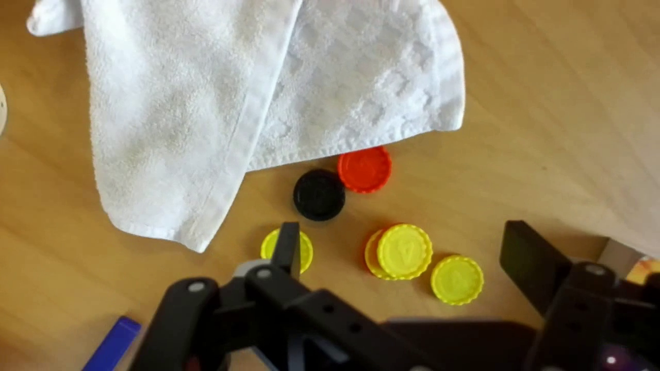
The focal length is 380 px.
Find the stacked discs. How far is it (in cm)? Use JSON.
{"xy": [405, 250], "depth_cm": 21.5}
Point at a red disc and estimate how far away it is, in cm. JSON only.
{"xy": [364, 170], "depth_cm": 22.4}
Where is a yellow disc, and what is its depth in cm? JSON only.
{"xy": [457, 280], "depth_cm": 23.4}
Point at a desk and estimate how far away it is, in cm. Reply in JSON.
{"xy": [526, 154], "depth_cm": 22.2}
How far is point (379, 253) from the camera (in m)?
0.212
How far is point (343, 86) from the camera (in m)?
0.206
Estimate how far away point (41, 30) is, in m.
0.191
